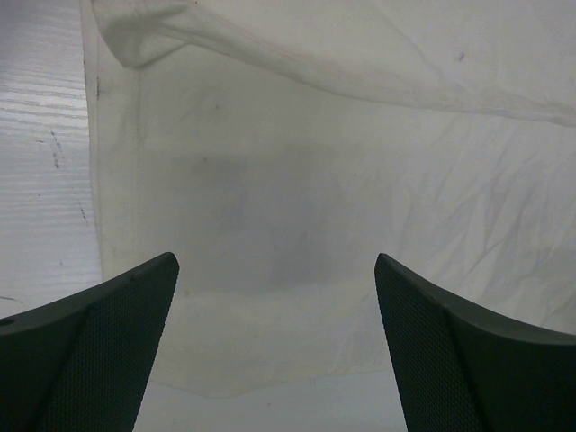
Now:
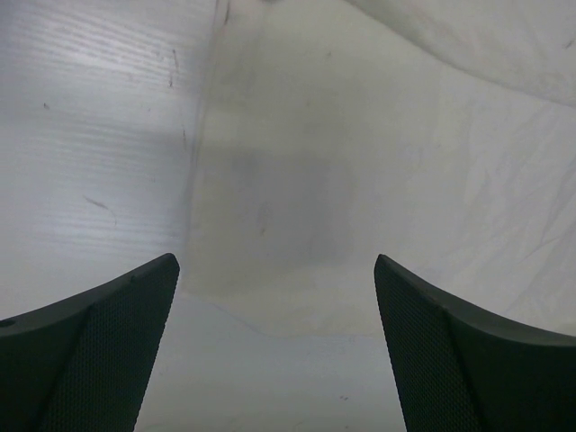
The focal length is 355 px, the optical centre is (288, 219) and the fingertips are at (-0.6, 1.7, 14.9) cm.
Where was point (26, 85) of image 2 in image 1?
out of view
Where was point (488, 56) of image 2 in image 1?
[381, 81]
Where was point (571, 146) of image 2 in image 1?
[492, 150]
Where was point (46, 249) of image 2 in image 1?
out of view
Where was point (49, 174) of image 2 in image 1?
out of view
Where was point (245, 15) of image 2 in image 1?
[117, 85]
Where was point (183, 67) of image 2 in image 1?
[66, 148]
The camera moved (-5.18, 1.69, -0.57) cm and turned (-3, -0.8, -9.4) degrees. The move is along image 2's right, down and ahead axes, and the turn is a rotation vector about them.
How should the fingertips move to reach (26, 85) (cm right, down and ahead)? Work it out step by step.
Same point in image 1: out of view, so can't triangulate
Depth ~ 18.5 cm
Right of the camera ~ -13.8 cm
Down from the camera ~ -7.1 cm
From the fingertips = (right, down, depth) - fingertips = (-13.8, -7.1, 18.5) - (-0.6, 1.7, 14.9) = (-13.2, -8.8, 3.6) cm
Between the fingers? no
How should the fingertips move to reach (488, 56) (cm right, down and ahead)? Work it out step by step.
Same point in image 1: (381, 81)
Lens distortion: small
Corrected for the turn = (381, 81) rotated by (3, 0.8, 9.4) degrees = (412, 77)
Parallax in x = 412 - 488 = -76 px
Pixels from centre = 412 - 288 = 124 px
Depth = (focal length * move right - pixels from centre * move ahead) / parallax = (355 * (-5.18) - 124 * (-0.57)) / (-76) = (-1838.9 - (-70.68)) / (-76) = -1768.22 / (-76) = 23.3 cm
Right of the camera ~ 13.3 cm
Down from the camera ~ -10.9 cm
From the fingertips = (right, down, depth) - fingertips = (13.3, -10.9, 23.3) - (-0.6, 1.7, 14.9) = (13.9, -12.6, 8.4) cm
Between the fingers? no
